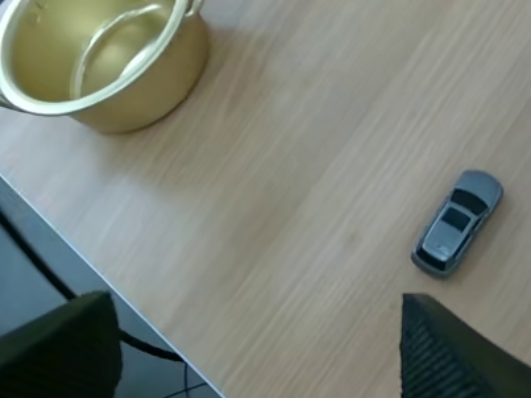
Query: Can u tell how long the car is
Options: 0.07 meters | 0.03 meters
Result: 0.07 meters
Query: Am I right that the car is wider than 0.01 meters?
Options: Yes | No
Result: Yes
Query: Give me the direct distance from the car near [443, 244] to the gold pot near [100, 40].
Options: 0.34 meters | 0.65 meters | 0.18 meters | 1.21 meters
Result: 0.34 meters
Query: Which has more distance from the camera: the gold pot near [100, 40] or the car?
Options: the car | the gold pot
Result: the gold pot
